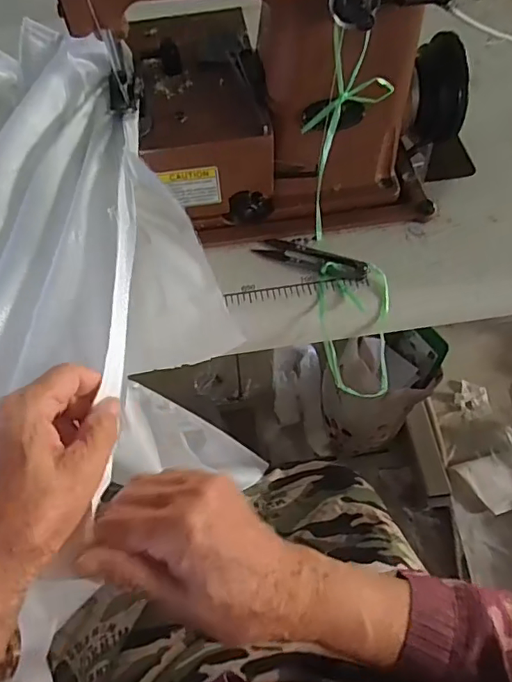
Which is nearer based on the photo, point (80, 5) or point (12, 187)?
point (80, 5)

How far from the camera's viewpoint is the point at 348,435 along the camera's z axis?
1.042m

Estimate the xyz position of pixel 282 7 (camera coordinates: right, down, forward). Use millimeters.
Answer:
(19, -237, 373)

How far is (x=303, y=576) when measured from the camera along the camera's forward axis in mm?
298

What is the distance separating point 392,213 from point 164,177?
8.26 inches

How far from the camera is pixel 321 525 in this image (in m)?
0.608

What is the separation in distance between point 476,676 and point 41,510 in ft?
0.838

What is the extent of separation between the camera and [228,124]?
0.409 m

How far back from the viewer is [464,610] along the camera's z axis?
0.315 meters

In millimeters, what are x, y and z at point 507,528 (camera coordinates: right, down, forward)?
(486, 364, 1018)

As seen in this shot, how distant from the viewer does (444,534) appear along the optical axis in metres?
1.002

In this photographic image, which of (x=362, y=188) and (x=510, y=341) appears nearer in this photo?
(x=362, y=188)

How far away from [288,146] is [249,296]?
5.12 inches

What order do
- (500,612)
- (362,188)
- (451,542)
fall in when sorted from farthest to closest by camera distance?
(451,542)
(362,188)
(500,612)

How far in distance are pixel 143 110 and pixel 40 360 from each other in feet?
0.746

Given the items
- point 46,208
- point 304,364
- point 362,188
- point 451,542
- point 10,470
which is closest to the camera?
point 10,470

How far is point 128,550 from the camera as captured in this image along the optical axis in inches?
10.64

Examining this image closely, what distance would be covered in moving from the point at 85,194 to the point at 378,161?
0.841 ft

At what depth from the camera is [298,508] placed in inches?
25.28

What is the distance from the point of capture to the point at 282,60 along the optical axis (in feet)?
1.310

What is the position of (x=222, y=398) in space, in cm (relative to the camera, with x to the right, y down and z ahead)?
(-7.2, 12.3, 113.1)

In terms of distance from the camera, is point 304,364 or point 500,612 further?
point 304,364
